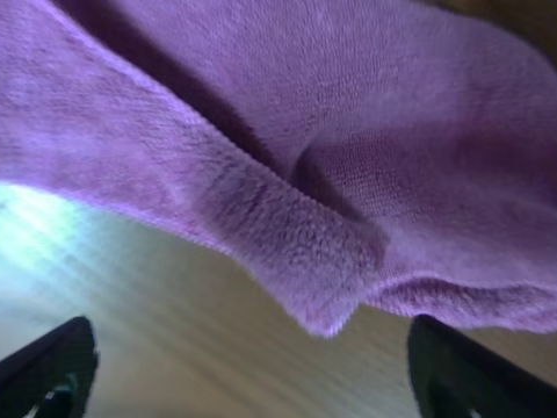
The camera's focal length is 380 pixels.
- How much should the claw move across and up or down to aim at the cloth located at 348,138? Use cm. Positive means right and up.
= (+3.9, +3.5)
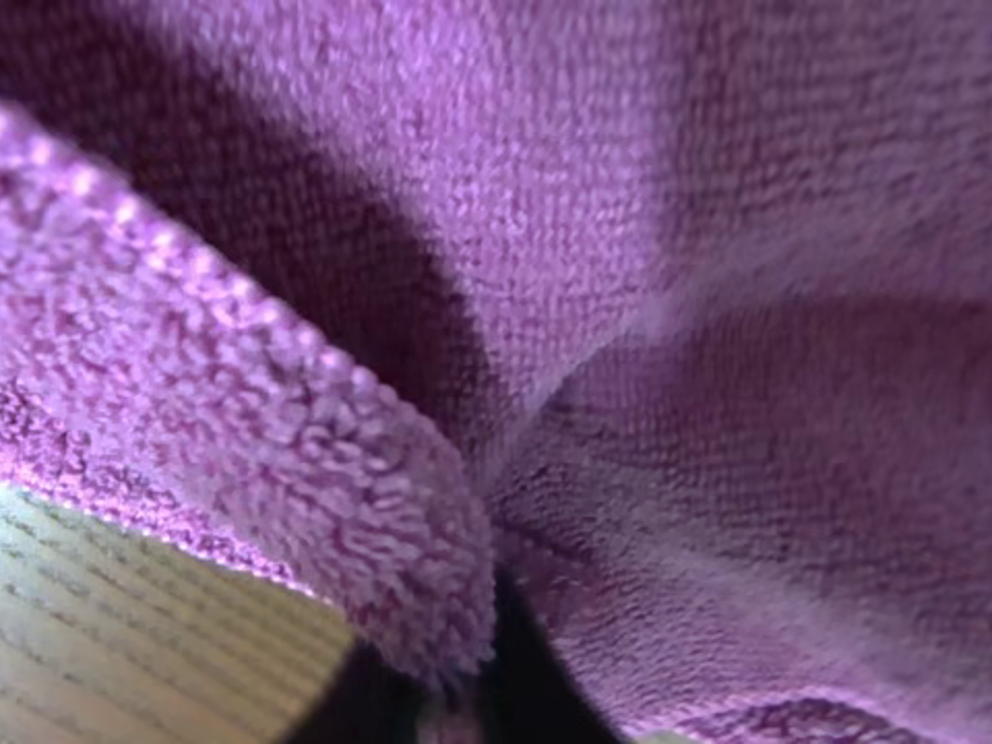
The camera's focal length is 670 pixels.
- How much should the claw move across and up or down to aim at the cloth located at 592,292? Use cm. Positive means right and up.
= (+2.0, +4.4)
